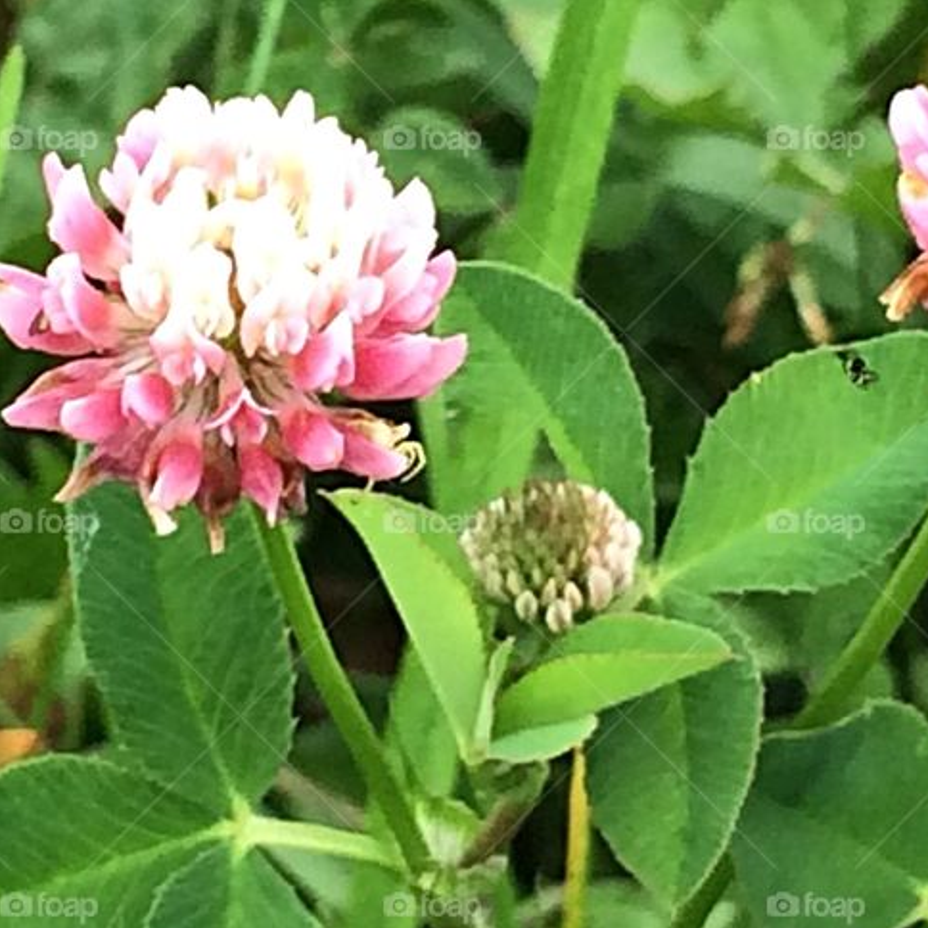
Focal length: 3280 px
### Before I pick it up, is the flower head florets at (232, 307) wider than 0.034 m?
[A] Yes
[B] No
[B] No

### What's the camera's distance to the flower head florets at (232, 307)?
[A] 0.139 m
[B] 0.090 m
[A] 0.139 m

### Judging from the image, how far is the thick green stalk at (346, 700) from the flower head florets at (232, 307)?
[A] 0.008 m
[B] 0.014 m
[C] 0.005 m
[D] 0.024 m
[D] 0.024 m

